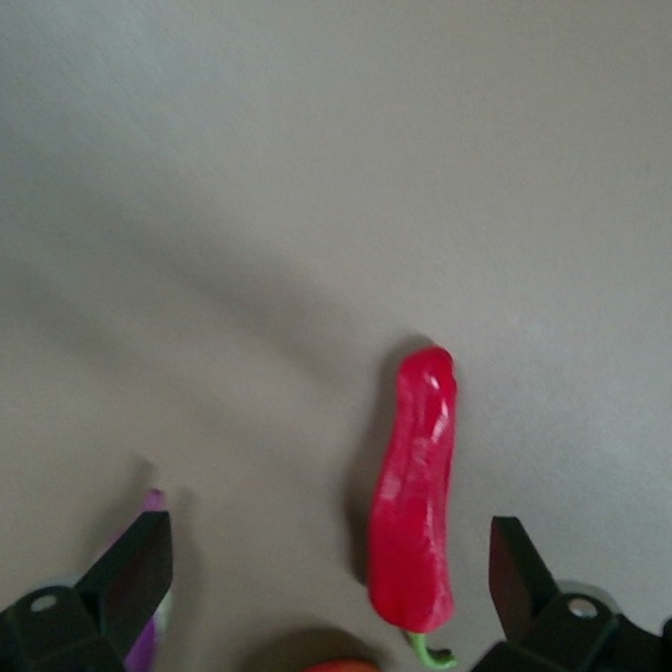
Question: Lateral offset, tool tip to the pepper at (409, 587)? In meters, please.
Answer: right: 0.030 m

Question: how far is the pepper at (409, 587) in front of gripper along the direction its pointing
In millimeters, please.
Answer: 71 mm

